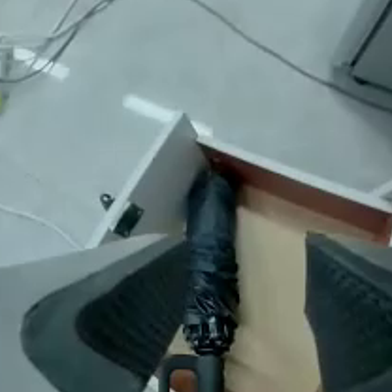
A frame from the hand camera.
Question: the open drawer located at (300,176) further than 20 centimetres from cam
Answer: Yes.

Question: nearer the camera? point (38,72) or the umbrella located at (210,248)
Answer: The umbrella located at (210,248).

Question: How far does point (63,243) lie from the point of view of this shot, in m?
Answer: 0.517 metres.

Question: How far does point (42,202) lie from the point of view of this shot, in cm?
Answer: 53.6 centimetres.

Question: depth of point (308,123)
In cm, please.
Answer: 54.9 centimetres.

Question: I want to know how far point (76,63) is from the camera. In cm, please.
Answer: 60.0 centimetres.

